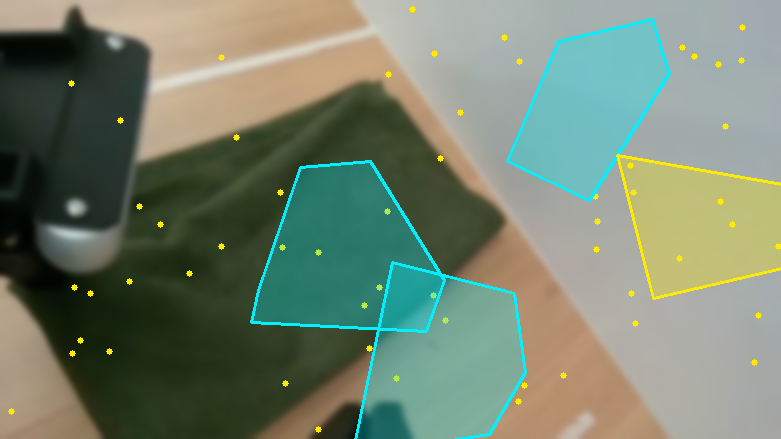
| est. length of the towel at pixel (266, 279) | 355 mm |
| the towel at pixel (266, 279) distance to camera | 396 mm |
